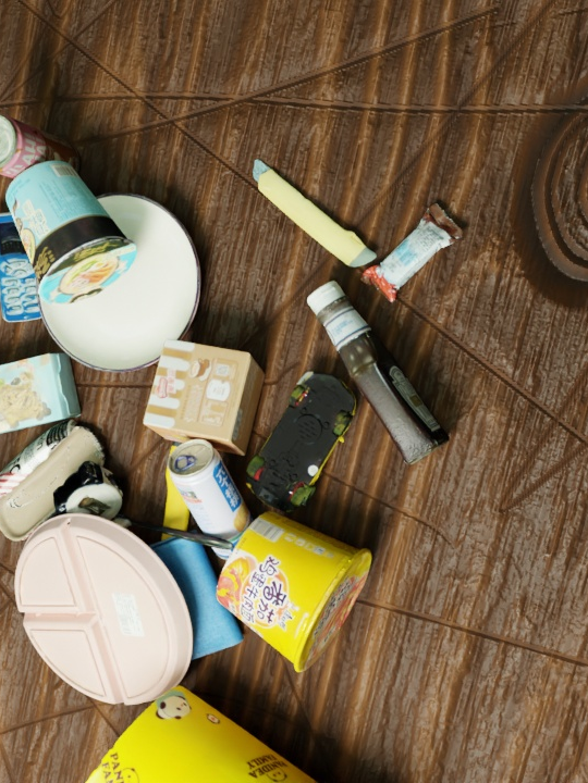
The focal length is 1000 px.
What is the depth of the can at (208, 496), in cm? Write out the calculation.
Edges: (184, 441), (234, 542)
Actual span ≈ 11.5 cm
Apparent span = √((234 - 184)² + (542 - 441)²) = 113 px
Distance = focal length × actual span / apparent span = 1000 × 11.5 / 113 = 101.8 cm
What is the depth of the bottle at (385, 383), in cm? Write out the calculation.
Edges: (314, 290), (429, 452)
Actual span ≈ 19.6 cm
Apparent span = √((429 - 314)² + (452 - 290)²) = 199 px
Distance = focal length × actual span / apparent span = 1000 × 19.6 / 199 = 98.5 cm
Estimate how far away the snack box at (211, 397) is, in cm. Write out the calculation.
Edges: (151, 384), (257, 407)
Actual span ≈ 11.2 cm
Apparent span = √((257 - 151)² + (407 - 384)²) = 108 px
Distance = focal length × actual span / apparent span = 1000 × 11.2 / 108 = 103.7 cm
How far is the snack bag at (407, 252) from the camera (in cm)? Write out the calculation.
Edges: (376, 288), (450, 216)
Actual span ≈ 10.2 cm
Apparent span = √((450 - 376)² + (288 - 216)²) = 103 px
Distance = focal length × actual span / apparent span = 1000 × 10.2 / 103 = 99.0 cm
